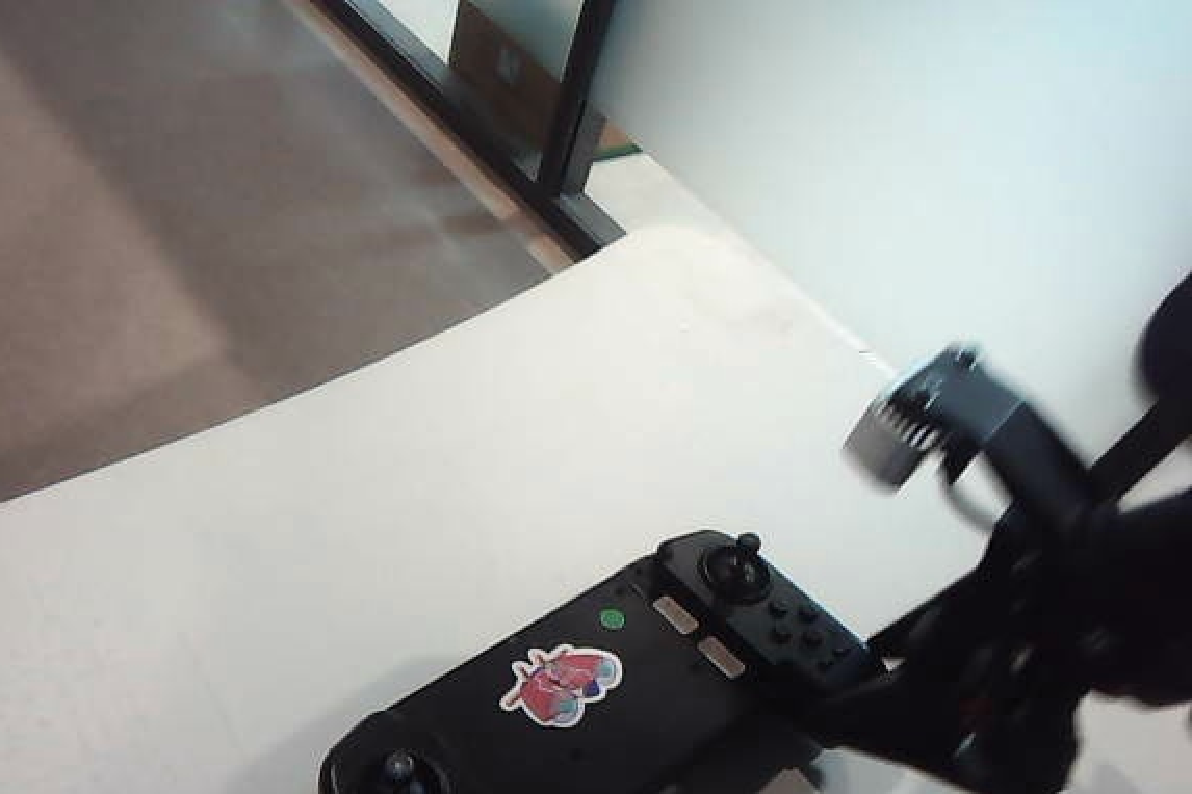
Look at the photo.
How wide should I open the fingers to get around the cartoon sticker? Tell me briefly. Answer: The real-world width of the cartoon sticker is close to 35 mm.
